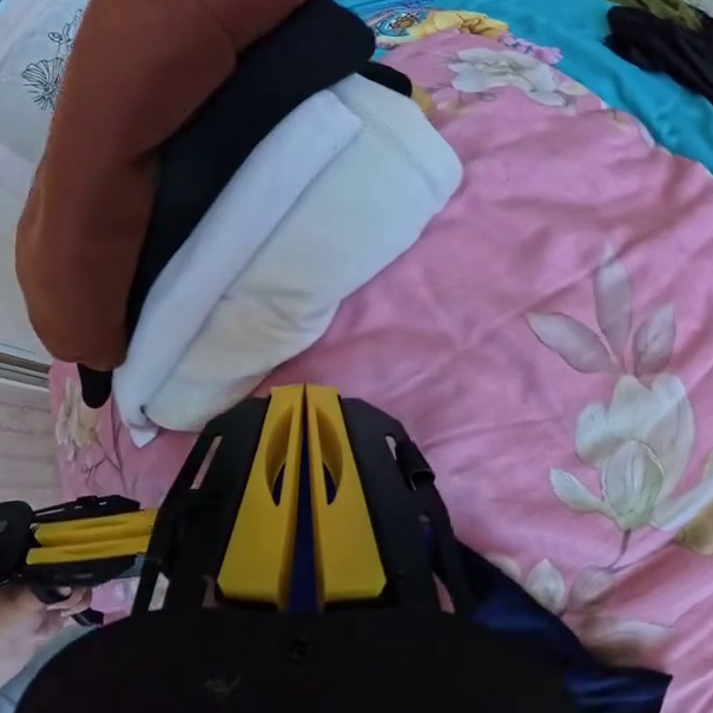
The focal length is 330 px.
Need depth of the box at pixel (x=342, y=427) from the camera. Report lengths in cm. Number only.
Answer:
not found
